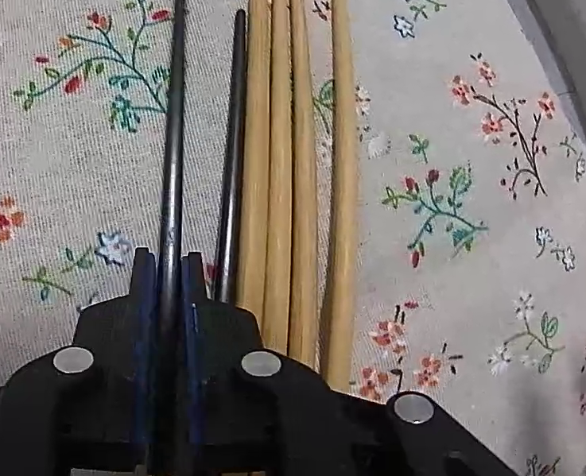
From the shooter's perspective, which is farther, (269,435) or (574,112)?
(574,112)

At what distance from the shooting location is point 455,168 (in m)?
0.16

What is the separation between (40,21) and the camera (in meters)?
0.12

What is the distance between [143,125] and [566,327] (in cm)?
17.2

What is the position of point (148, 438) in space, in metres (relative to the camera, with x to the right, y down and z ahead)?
(-0.022, 0.035, 0.076)

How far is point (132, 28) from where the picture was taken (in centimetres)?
12.9

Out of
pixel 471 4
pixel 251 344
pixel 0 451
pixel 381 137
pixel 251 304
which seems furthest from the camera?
pixel 471 4

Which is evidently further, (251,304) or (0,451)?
(251,304)

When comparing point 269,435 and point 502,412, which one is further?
point 502,412

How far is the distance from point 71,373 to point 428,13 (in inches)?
6.72

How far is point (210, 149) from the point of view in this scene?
0.13 meters

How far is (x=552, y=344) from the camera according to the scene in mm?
168

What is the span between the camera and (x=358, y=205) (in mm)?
146

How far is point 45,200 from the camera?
11.5 cm

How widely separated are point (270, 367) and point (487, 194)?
0.381 ft

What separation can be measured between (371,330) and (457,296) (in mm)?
34

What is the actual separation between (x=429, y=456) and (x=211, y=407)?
0.04m

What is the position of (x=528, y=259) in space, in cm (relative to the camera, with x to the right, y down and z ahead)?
(8.9, 1.1, 17.0)

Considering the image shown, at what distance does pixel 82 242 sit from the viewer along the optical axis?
118 mm

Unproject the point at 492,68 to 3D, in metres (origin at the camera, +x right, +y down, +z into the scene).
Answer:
(0.084, -0.062, 0.179)

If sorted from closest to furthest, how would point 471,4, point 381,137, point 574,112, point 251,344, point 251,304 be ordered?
point 251,344
point 251,304
point 381,137
point 471,4
point 574,112

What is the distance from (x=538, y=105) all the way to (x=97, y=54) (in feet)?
0.56

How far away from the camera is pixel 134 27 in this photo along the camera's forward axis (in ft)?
0.42
